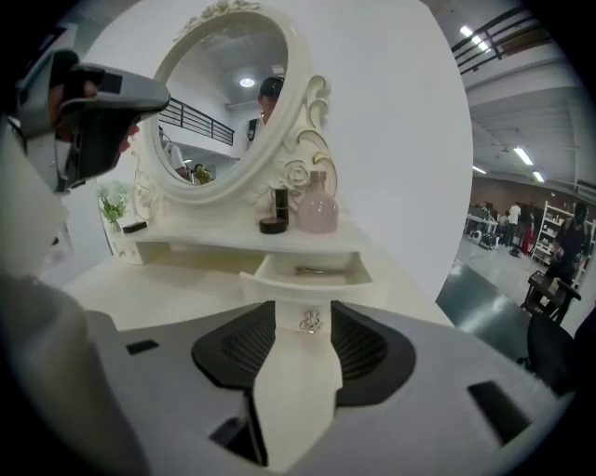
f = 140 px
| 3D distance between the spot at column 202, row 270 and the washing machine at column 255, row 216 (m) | Not found. |
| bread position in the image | Can't see any bread. |
| depth order the spot at column 225, row 199 vs the pink bottle - farther | spot at column 225, row 199 |
| distance from the spot at column 263, row 236 to the spot at column 181, row 221 (m) | 0.30 |
| direct distance the spot at column 290, row 335–the drawer at column 311, row 272 (m) | 0.12 |
